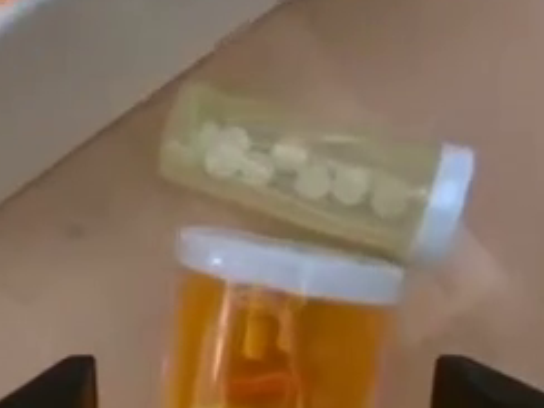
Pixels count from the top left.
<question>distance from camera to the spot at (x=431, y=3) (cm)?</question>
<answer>17.5 cm</answer>
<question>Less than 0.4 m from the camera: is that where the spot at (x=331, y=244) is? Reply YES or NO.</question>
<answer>YES</answer>
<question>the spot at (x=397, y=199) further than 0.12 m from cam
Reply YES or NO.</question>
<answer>YES</answer>
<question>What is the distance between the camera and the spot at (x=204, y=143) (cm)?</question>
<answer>16.3 cm</answer>
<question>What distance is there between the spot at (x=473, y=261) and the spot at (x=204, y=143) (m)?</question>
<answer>0.067 m</answer>
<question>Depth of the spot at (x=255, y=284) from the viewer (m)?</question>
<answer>0.127 m</answer>
